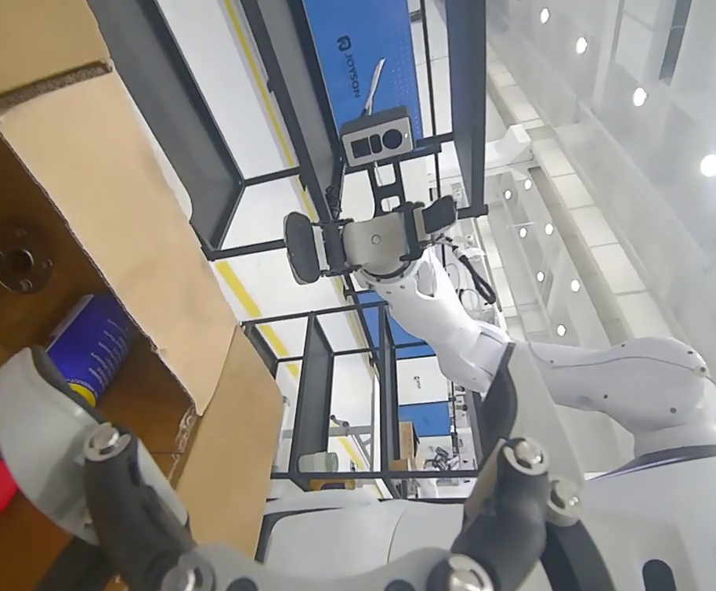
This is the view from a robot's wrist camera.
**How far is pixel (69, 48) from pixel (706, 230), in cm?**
About 590.6 cm.

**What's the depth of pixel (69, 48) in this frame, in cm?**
Close to 20.6 cm.

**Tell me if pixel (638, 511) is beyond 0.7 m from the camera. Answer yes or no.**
No

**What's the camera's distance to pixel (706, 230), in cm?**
441.9 cm.

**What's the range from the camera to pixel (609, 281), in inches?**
I'd say 194.4 in.

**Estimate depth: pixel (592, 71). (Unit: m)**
Roughly 5.257 m.

